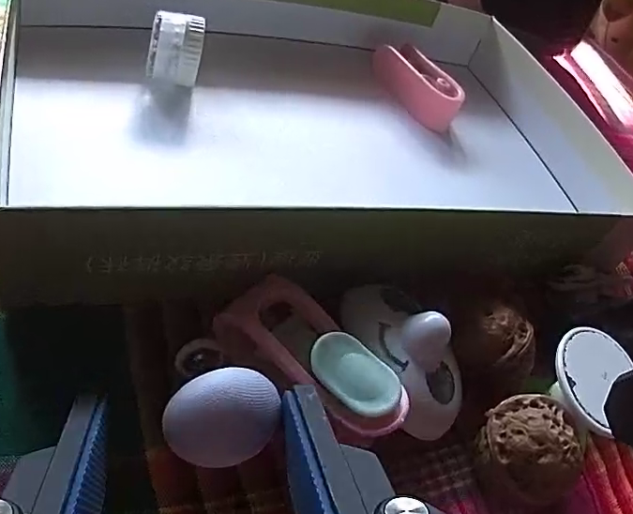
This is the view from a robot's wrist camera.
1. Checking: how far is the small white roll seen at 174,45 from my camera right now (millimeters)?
190
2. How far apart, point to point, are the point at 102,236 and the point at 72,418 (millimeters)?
40
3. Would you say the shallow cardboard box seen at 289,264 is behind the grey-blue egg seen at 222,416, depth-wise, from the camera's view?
Yes.
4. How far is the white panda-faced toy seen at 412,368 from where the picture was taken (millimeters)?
135
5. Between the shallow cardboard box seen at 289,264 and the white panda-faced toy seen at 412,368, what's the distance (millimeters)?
40
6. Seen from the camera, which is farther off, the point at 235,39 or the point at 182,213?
point at 235,39
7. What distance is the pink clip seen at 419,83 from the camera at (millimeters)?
241
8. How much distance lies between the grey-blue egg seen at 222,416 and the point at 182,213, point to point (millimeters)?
43
